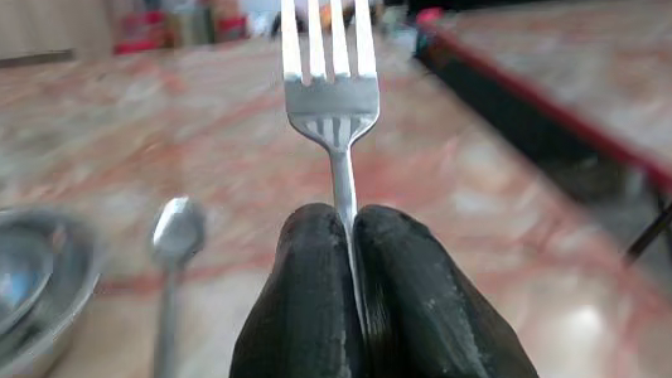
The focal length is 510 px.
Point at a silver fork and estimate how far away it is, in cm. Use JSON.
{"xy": [336, 111], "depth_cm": 12.6}
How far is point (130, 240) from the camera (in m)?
0.38
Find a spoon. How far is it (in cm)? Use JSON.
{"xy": [178, 233], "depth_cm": 36.0}
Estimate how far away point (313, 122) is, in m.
0.12
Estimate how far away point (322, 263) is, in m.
0.07
